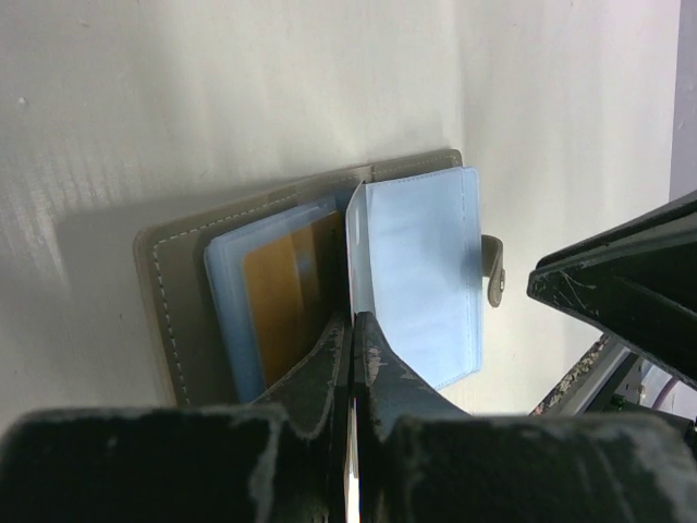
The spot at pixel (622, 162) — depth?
38.4 cm
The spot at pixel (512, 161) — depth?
25.3 cm
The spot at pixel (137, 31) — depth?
11.6 cm
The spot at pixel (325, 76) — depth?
15.7 cm
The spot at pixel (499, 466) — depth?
3.1 cm
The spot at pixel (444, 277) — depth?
20.1 cm
